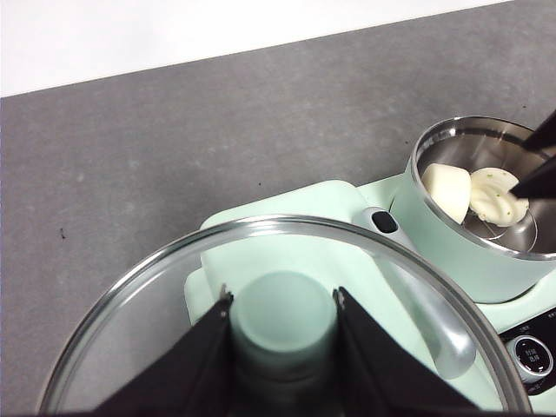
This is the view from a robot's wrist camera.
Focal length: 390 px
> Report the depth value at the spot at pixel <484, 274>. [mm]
321 mm
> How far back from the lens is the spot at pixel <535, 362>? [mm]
308 mm
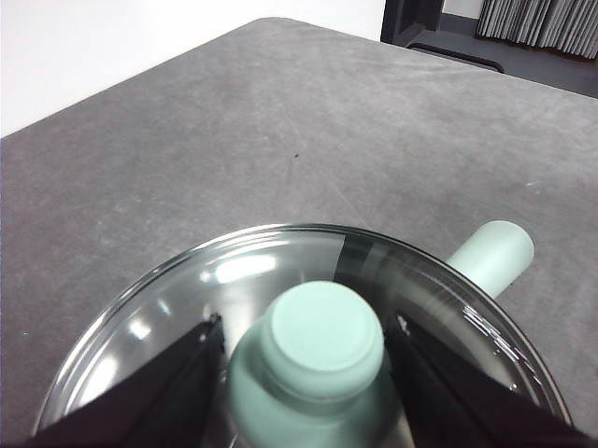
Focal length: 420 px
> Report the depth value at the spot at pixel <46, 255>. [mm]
356 mm
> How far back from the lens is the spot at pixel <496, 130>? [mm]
541 mm
